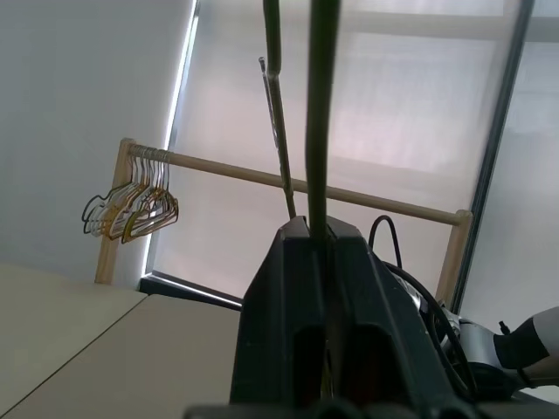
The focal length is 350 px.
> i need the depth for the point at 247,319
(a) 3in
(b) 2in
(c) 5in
a
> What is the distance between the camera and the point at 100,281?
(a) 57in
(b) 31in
b
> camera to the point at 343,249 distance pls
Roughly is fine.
3in.
